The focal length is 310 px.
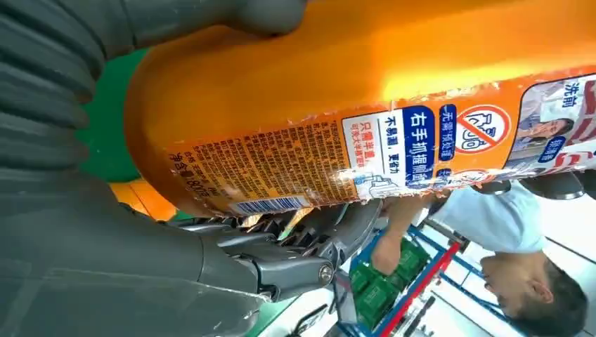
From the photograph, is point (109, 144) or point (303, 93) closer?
point (303, 93)

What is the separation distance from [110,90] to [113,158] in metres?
0.068

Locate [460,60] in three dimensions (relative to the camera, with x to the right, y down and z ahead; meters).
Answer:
(0.044, -0.030, 0.083)

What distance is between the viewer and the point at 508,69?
0.265 ft

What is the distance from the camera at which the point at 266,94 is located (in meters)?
0.095

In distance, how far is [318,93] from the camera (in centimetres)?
9.1

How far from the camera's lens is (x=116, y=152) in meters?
0.296

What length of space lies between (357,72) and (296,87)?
0.019m

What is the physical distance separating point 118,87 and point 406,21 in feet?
0.877

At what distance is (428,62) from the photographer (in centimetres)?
8.4

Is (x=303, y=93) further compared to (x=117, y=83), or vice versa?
(x=117, y=83)

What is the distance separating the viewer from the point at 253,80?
96 millimetres

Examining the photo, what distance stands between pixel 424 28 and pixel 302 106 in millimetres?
40

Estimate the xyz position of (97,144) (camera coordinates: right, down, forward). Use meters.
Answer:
(-0.187, -0.024, 0.281)

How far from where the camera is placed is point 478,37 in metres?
0.081

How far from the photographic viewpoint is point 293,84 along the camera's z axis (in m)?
0.093
